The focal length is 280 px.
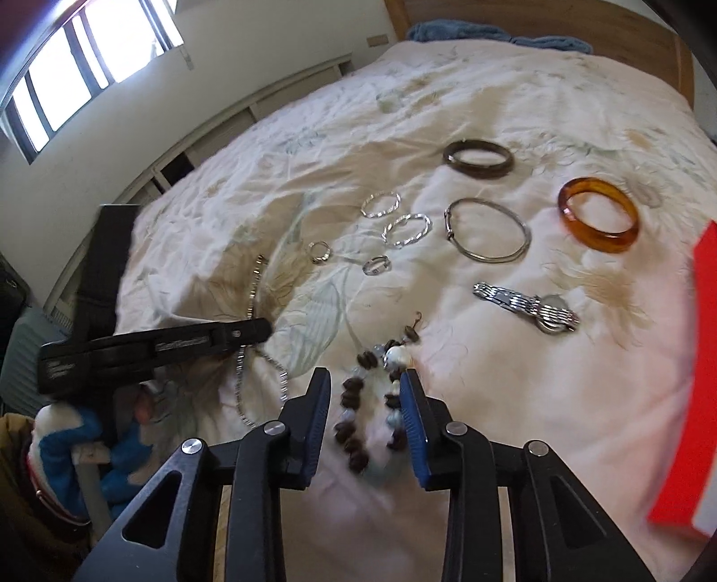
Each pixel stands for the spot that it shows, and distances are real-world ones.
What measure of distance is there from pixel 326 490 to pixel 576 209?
0.824 feet

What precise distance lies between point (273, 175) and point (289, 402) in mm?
320

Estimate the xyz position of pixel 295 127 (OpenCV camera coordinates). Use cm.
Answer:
(-16.0, -40.5, 52.2)

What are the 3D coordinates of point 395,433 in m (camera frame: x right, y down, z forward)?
(0.014, 0.060, 0.119)

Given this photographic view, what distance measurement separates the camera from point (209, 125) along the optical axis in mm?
1032

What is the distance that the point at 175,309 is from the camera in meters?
0.211

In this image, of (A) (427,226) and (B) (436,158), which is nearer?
(A) (427,226)

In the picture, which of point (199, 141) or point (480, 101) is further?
point (199, 141)

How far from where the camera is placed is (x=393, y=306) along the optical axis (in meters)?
0.173

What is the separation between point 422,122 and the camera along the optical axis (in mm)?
270

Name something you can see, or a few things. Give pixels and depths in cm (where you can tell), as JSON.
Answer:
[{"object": "wooden headboard", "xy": [582, 17]}, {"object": "thin silver bangle", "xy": [488, 228]}, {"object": "open red box", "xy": [704, 358]}, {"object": "amber bangle", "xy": [598, 215]}, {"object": "silver watch", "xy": [529, 305], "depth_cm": 14.3}, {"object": "dark brown bangle", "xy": [477, 159]}]

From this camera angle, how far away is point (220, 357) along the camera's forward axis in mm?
188

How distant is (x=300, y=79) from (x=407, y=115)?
1.542 m

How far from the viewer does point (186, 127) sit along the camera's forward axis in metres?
0.942

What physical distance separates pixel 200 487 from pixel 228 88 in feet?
5.478

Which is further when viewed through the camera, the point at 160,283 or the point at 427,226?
the point at 160,283

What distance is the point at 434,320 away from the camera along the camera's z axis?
16.2cm

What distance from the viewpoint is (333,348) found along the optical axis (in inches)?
6.56
